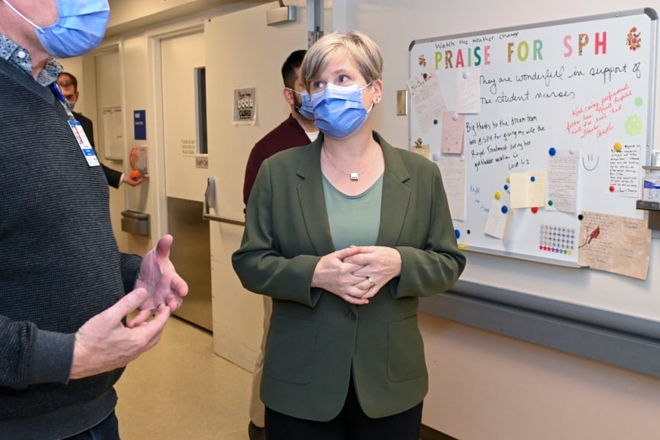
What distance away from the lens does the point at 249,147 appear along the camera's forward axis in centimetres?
388

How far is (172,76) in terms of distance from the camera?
499cm

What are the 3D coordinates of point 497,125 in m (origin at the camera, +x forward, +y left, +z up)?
(2.66, -0.64, 0.36)

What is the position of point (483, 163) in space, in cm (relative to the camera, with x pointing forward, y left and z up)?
(273, -60, 22)

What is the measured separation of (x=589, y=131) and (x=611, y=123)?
87mm

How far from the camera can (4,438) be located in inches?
43.7

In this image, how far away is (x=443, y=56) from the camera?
2.86m

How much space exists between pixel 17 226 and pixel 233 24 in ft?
10.2

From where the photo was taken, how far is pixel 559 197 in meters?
2.45

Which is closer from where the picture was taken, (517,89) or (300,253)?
(300,253)

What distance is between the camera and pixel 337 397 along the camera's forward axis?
5.25 feet

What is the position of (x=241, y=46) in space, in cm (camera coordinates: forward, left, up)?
(392, 49, 96)

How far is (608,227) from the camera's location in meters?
2.30

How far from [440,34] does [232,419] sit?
2.07m

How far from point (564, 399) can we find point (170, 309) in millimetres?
1776

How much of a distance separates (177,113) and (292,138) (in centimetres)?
228

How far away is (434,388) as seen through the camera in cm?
305

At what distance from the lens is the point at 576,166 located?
7.85 feet

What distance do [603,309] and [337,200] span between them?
1.15 meters

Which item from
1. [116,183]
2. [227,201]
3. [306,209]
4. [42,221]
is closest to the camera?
[42,221]

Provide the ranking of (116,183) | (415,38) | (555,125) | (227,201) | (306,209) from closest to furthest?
(306,209) → (555,125) → (415,38) → (227,201) → (116,183)

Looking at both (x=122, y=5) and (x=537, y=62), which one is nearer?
(x=537, y=62)

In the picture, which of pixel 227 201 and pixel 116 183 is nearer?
pixel 227 201
